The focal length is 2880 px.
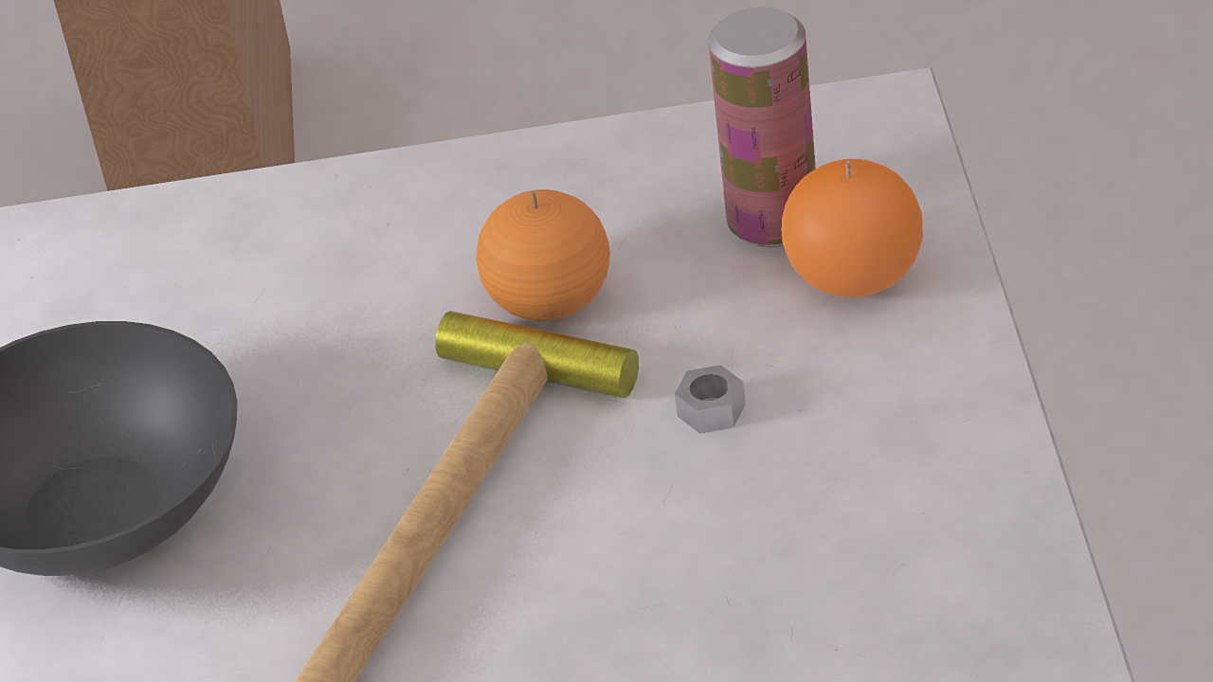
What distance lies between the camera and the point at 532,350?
1552 mm

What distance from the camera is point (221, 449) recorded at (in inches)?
57.97

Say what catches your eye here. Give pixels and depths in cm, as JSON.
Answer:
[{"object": "nut", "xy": [706, 388], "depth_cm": 154.2}, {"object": "bowl", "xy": [106, 442], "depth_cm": 156.2}]

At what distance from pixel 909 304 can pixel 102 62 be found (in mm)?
1375

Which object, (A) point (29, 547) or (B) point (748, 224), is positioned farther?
(B) point (748, 224)

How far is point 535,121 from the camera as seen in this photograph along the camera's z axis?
10.658 ft

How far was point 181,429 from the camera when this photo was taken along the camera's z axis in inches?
60.94

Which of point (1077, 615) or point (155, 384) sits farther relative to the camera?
point (155, 384)

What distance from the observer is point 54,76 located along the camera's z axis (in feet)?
11.210

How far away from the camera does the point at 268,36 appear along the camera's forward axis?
123.80 inches

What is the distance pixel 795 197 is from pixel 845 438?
14.4 centimetres

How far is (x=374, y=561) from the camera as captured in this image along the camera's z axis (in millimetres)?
1449

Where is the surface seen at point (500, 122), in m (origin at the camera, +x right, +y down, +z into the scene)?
(-0.119, -0.247, 3.254)

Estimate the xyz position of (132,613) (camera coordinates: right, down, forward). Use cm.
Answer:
(-24.2, 13.9, 147.1)

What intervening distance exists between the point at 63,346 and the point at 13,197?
1734 mm

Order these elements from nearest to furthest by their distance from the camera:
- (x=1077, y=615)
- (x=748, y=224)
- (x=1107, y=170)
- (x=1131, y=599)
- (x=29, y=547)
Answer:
(x=1077, y=615)
(x=29, y=547)
(x=748, y=224)
(x=1131, y=599)
(x=1107, y=170)

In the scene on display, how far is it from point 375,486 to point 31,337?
0.207 m

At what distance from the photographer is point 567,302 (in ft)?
5.169
